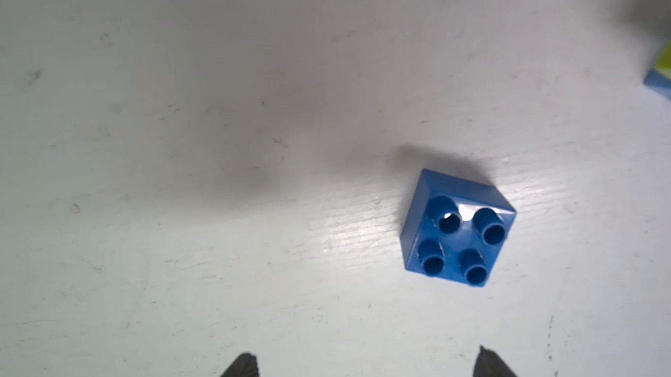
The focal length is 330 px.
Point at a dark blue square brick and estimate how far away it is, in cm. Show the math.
Position in the image: (460, 217)
Edge pixels: (444, 278), (469, 181)
Apparent size = √((469 - 444)² + (278 - 181)²) = 100 px
Real size ≈ 3.4 cm
Depth = focal length · real size / apparent size = 330 · 3.4 / 100 = 11.2 cm
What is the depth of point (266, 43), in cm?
10.7
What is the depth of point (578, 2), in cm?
10.3
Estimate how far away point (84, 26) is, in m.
0.105
